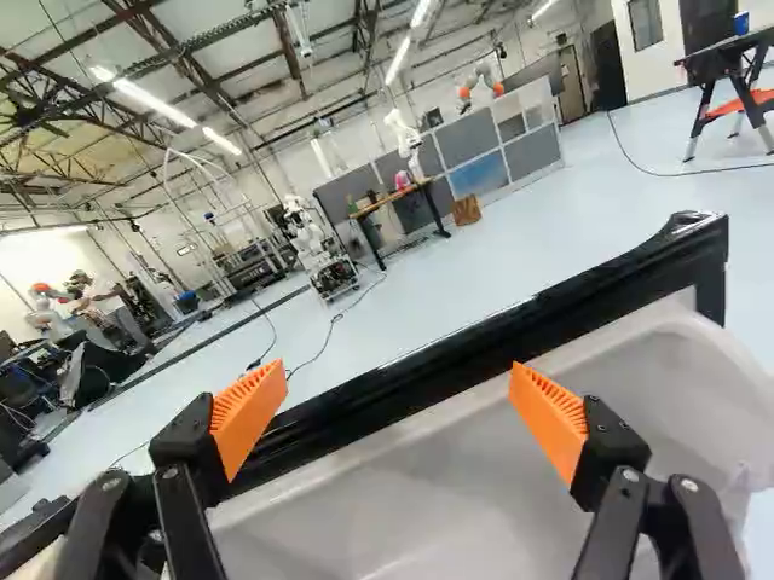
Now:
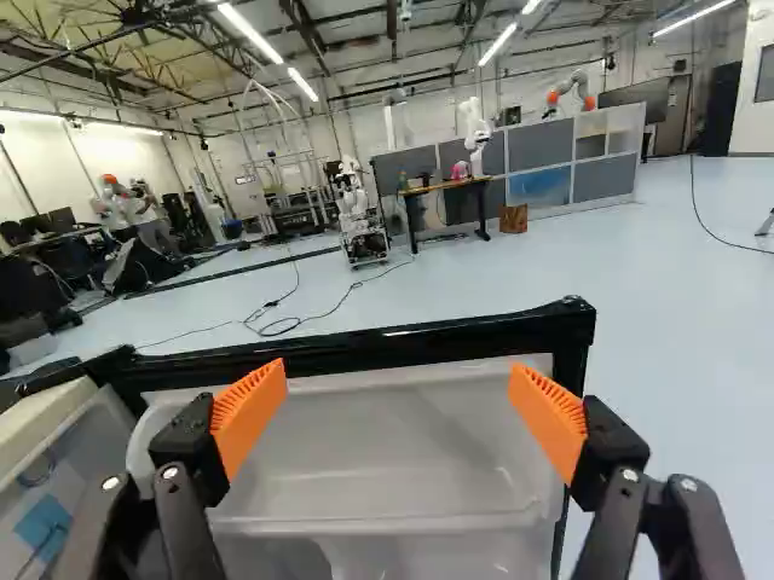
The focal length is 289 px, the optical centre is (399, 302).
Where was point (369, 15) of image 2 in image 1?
[268, 62]
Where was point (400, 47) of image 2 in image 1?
[308, 85]
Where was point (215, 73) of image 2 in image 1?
[128, 153]
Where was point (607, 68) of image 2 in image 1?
[500, 57]
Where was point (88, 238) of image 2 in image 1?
[33, 357]
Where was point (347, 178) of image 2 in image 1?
[296, 215]
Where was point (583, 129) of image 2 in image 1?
[501, 114]
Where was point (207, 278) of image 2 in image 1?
[175, 360]
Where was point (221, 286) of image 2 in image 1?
[193, 363]
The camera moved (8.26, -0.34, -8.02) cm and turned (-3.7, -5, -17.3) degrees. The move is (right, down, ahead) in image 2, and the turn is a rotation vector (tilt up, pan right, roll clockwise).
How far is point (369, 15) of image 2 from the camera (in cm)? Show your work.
Same point in image 1: (268, 62)
Lens distortion: small
With the camera's turn undone = (268, 62) rotated by (3.7, 5, 17.3) degrees = (372, 9)
Shift in y = 9 − 15 = -6 px, too small to triangulate
Estimated depth ≈ 564.9 cm
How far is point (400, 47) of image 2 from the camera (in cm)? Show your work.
Same point in image 1: (308, 85)
Lens distortion: small
With the camera's turn undone = (308, 85) rotated by (3.7, 5, 17.3) degrees = (404, 43)
Shift in x = 404 − 400 = 4 px, too small to triangulate
Estimated depth ≈ 653.4 cm
